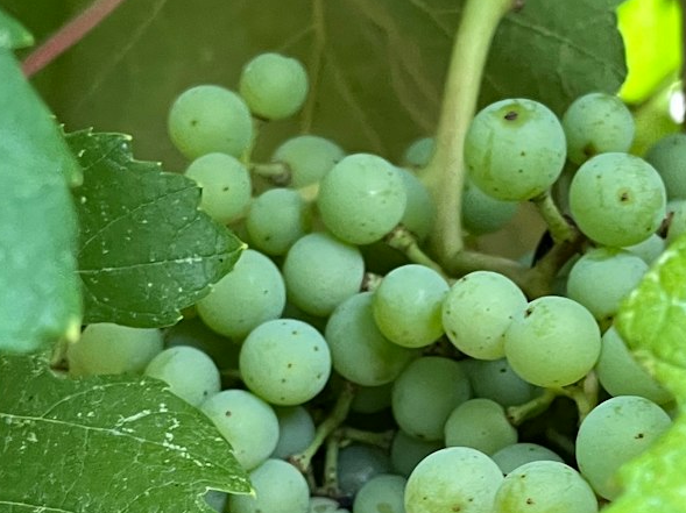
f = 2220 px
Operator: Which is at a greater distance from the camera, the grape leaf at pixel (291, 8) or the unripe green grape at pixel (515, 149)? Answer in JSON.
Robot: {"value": "grape leaf"}
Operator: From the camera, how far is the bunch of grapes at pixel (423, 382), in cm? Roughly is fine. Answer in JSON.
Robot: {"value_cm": 30}
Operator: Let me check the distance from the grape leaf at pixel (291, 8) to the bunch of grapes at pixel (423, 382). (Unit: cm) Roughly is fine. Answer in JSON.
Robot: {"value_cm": 11}
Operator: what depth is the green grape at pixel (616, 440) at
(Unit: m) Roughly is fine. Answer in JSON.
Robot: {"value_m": 0.27}
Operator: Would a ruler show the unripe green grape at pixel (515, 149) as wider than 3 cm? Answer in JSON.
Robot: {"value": false}
